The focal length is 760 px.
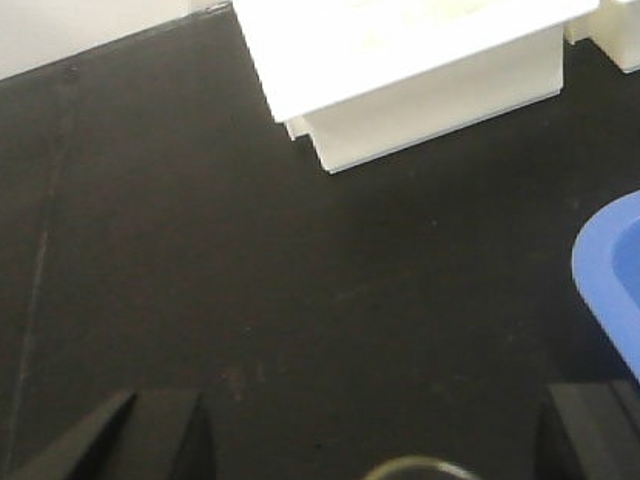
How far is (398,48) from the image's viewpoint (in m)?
0.340

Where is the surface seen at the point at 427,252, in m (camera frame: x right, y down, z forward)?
(0.048, 0.006, 0.335)

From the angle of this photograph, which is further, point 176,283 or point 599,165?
point 176,283

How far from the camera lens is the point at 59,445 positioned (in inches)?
3.79

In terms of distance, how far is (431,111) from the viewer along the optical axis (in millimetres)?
368

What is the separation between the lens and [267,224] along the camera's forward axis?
38.8 centimetres

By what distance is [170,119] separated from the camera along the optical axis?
503 millimetres

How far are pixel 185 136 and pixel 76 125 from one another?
102 millimetres

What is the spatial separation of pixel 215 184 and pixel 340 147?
91 mm

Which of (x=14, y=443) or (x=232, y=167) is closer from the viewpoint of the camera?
(x=14, y=443)

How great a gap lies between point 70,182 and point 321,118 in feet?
0.660

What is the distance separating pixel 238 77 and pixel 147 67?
9.4 centimetres

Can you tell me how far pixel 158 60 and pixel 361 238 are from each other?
11.51 inches

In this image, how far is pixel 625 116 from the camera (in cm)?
36.0

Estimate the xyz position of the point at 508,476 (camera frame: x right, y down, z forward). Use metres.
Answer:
(0.062, 0.078, 0.247)

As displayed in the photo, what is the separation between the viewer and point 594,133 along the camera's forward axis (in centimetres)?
35.8

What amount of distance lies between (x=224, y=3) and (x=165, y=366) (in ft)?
1.181

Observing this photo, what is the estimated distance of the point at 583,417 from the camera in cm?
10.4

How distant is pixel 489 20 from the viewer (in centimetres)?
33.5

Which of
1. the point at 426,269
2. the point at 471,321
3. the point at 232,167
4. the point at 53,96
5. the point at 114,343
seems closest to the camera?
the point at 471,321

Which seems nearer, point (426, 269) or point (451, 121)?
point (426, 269)

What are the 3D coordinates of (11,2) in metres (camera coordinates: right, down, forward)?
(-0.226, -0.174, 0.575)

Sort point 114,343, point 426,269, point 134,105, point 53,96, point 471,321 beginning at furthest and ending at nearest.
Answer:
point 53,96 → point 134,105 → point 114,343 → point 426,269 → point 471,321
